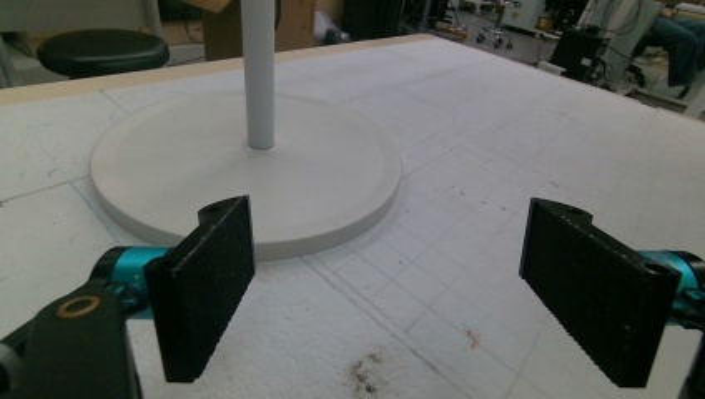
Relative to the camera, is the spot at column 644, row 325 nearer than the spot at column 153, row 67? Write 1 for yes and 0 for no.
1
What's the camera depth reading for the spot at column 519, row 105?
19.5 in
From the camera, how far is the spot at column 685, row 349?
7.3 in
Depth of the spot at column 581, row 228 from the viewer?
3.3 in
What depth would a depth sensor at the camera report for the spot at column 326, row 336?
6.3 in
Range to the spot at column 258, row 363?
5.8 in
